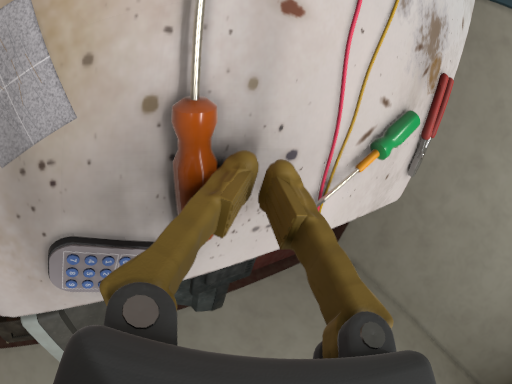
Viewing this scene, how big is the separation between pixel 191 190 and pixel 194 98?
4.2 centimetres

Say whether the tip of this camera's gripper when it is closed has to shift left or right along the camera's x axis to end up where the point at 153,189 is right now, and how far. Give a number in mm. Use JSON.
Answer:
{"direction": "left", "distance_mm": 53}

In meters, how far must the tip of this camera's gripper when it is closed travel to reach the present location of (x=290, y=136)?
0.039

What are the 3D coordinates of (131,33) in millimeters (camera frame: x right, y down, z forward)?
(-47, -60, 72)

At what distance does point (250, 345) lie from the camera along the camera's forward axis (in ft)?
4.434

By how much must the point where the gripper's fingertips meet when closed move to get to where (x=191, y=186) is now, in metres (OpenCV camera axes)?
(-0.031, 0.006, -0.025)

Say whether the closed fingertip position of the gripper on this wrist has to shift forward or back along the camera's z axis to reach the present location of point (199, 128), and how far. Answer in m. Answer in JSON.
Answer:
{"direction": "back", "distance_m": 0.041}

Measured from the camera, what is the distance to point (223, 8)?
0.085 metres

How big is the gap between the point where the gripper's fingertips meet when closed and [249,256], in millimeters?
99

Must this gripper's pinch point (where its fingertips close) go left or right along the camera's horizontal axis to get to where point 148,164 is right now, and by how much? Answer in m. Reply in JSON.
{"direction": "left", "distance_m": 0.052}

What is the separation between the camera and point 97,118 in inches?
3.28

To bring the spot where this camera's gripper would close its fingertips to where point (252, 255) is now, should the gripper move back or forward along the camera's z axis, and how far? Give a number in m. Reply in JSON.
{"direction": "forward", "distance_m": 0.077}

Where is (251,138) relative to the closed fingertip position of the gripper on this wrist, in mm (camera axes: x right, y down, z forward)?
(-4, -22, 2)

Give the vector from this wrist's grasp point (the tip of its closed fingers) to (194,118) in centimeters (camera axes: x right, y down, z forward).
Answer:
(-2.5, -2.0, -4.4)

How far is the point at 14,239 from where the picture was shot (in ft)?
0.264

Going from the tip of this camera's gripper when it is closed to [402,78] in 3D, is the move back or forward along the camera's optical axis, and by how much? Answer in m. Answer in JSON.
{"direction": "forward", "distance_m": 0.060}

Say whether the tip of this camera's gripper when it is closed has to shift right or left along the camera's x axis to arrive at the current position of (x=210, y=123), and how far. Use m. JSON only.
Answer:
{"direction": "left", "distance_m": 0.020}

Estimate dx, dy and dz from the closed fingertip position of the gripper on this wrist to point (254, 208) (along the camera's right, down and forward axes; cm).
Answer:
(-0.2, 2.0, 4.0)
